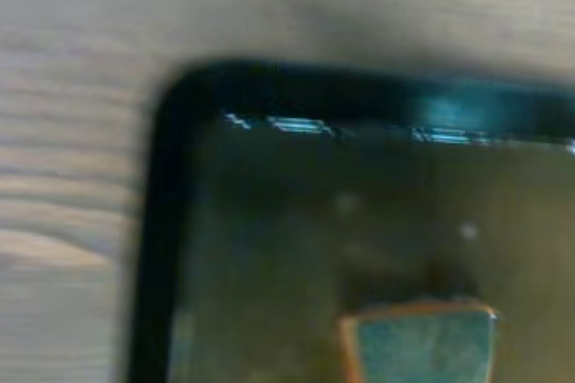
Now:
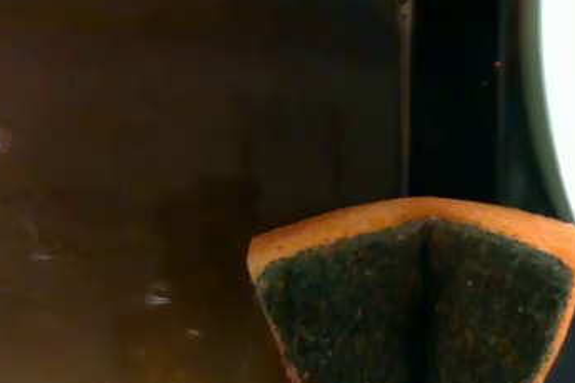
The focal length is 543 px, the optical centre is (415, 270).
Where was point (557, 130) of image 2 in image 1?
out of view
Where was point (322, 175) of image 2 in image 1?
out of view
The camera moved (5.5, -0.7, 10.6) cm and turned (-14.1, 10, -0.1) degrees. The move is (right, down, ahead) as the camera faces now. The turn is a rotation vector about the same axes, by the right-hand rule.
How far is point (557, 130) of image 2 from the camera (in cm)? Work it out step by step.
In image 1: out of view, so can't triangulate
Depth by eye ≈ 11.6 cm
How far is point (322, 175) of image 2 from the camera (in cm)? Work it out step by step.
In image 1: out of view, so can't triangulate
Depth by eye ≈ 12.5 cm
